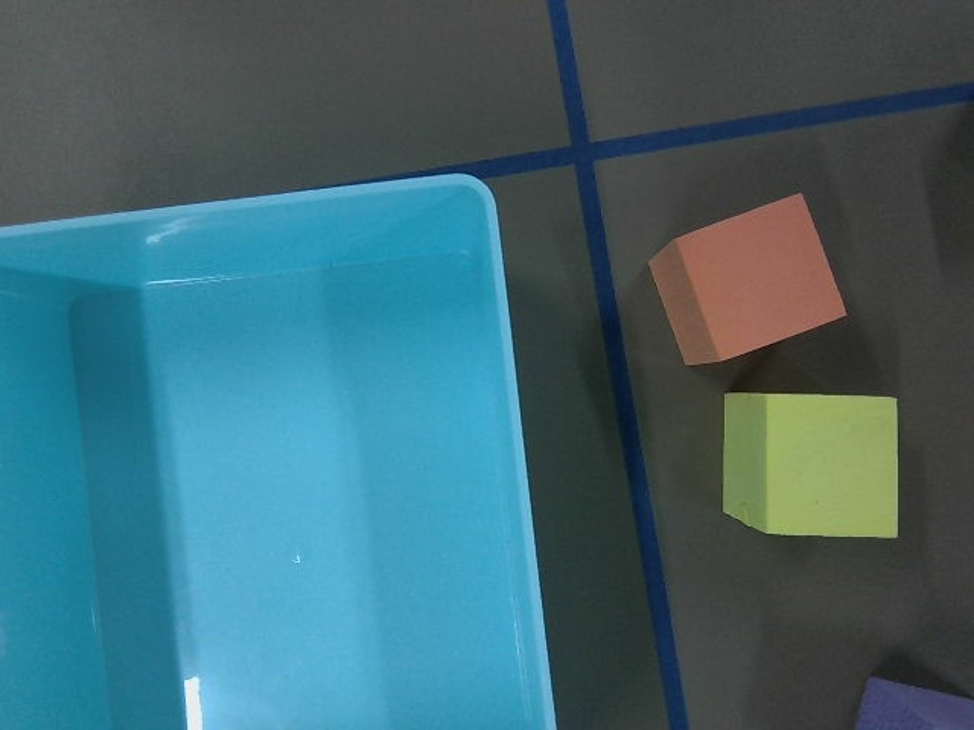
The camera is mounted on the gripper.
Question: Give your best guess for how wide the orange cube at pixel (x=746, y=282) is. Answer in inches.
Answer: 3.1 in

